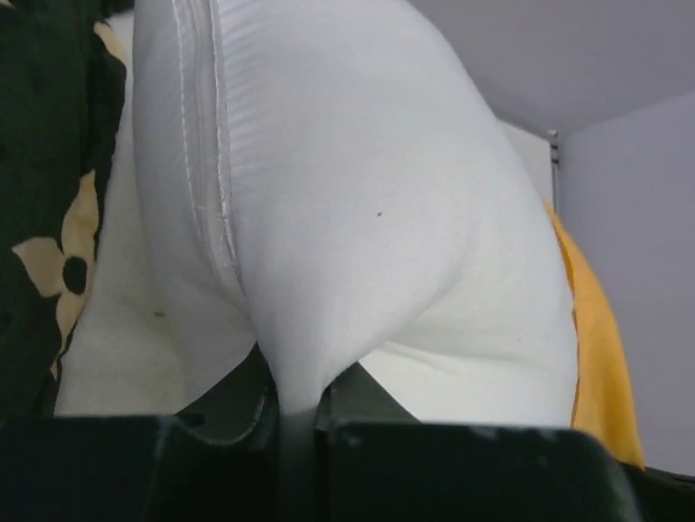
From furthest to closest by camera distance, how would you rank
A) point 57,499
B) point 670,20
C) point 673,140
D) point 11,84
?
point 673,140
point 670,20
point 11,84
point 57,499

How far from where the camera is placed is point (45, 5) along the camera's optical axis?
11.62 inches

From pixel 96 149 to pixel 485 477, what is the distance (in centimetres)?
43.4

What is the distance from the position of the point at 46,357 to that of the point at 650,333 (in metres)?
0.876

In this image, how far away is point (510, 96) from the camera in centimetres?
80.1

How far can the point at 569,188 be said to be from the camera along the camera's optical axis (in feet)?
3.128

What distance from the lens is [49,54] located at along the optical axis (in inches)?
11.82

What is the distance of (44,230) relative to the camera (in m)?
0.318

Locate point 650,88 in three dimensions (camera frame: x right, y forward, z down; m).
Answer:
(0.486, 0.783, -0.277)

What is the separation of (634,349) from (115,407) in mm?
819

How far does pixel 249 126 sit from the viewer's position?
14.8cm

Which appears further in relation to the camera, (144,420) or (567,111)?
(567,111)

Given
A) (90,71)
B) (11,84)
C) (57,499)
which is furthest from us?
(90,71)

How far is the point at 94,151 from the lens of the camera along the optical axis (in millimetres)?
387

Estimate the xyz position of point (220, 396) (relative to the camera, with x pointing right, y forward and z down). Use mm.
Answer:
(-23, 84, 24)

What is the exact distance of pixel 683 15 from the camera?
605mm

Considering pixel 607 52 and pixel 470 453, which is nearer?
pixel 470 453

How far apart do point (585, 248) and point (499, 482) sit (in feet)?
3.248

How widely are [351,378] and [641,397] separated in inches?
35.42

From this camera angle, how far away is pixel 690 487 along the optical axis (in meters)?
0.371

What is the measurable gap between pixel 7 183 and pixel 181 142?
196 mm

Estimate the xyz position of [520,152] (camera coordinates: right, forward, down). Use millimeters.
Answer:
(307, 859, -192)

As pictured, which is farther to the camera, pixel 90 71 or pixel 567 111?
pixel 567 111
